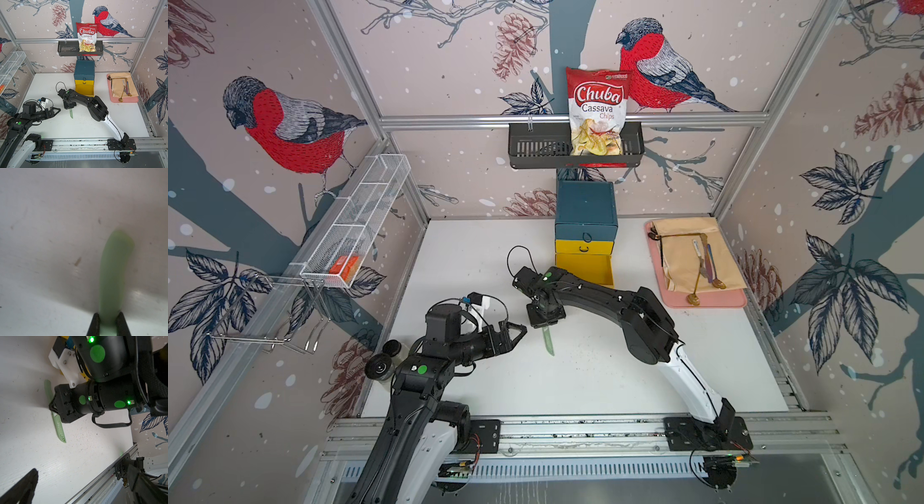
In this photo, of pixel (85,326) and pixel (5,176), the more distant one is pixel (85,326).
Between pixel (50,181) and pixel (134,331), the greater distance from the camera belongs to pixel (134,331).
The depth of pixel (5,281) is 4 inches.
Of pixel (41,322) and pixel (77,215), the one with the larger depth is pixel (41,322).
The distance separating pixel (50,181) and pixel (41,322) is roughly 4 inches.
